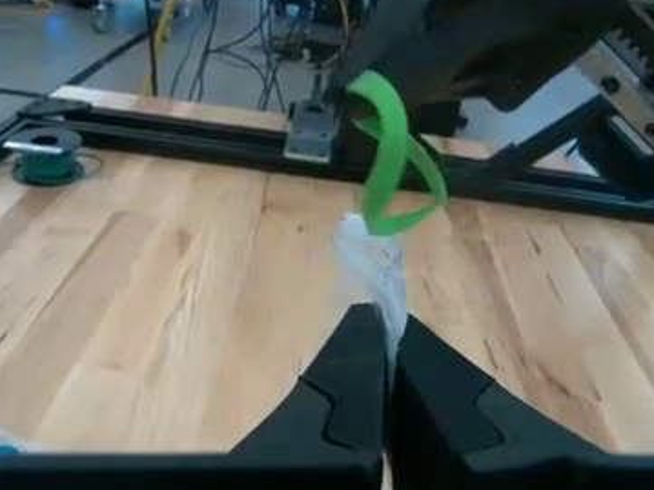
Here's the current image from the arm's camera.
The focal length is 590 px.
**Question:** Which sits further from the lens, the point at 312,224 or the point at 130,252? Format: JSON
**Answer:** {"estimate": "point at 312,224"}

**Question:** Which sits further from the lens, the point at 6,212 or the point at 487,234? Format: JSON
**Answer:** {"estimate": "point at 487,234"}

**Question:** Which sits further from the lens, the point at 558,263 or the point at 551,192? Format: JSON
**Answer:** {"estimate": "point at 551,192"}

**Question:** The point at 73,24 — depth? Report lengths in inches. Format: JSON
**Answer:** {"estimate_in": 147.6}

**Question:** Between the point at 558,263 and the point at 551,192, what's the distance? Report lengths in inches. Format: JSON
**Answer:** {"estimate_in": 5.0}

